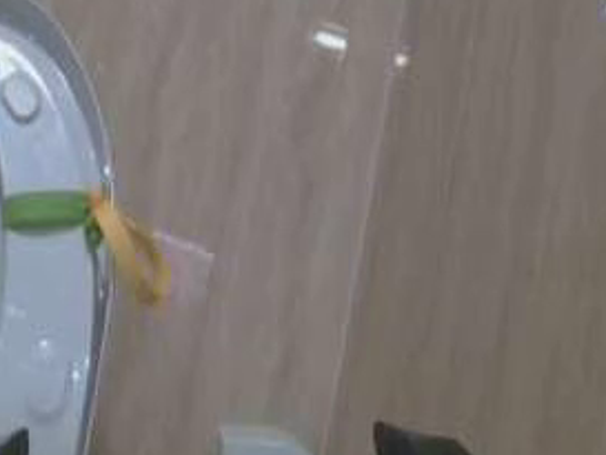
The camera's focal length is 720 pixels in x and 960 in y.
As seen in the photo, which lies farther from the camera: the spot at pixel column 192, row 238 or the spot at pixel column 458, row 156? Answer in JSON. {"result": "spot at pixel column 192, row 238"}
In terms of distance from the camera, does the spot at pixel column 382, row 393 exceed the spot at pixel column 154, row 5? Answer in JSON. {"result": false}
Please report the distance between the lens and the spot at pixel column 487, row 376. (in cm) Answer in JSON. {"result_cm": 57.0}
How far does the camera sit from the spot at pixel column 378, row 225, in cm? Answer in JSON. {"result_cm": 91.0}
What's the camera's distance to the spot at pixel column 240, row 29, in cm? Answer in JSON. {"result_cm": 96.3}
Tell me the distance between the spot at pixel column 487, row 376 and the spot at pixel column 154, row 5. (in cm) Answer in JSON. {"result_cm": 58.8}
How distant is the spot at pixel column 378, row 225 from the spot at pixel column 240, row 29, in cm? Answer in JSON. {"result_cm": 26.8}
